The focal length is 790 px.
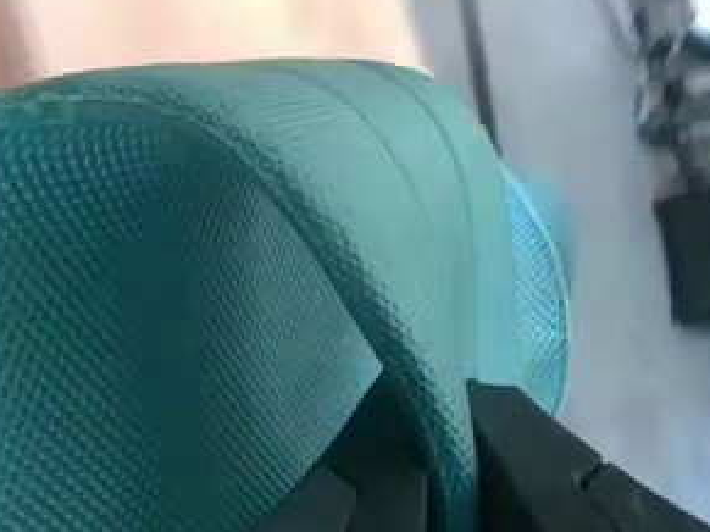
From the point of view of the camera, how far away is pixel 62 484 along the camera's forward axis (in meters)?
0.12

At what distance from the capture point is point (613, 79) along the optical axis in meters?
2.76

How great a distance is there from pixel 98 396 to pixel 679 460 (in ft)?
9.18

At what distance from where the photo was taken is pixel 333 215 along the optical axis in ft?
0.28

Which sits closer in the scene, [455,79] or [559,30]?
[455,79]

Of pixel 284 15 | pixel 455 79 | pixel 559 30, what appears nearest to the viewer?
pixel 284 15

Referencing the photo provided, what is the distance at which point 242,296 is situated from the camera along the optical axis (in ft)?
0.42

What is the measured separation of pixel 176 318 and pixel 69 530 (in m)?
0.04

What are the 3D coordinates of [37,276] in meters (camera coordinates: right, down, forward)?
(-0.046, 0.002, 0.116)

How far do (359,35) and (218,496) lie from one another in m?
0.28

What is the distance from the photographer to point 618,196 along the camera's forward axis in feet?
8.66

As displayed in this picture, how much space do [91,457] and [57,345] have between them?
1.8 cm

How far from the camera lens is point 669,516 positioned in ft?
0.21

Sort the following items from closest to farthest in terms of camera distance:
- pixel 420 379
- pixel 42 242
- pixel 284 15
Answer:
pixel 420 379 < pixel 42 242 < pixel 284 15

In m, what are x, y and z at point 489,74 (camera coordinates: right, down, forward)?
(0.382, -0.547, 2.248)

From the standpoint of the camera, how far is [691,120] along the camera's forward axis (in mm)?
3000

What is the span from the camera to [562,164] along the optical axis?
2437mm

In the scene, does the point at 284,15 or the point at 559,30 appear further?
the point at 559,30

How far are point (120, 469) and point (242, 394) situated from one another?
2.2cm

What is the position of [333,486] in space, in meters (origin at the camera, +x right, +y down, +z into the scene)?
(-0.002, 0.019, 0.069)

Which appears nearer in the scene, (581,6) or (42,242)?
(42,242)

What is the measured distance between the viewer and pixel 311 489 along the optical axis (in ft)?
0.23

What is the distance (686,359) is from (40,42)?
9.283 ft
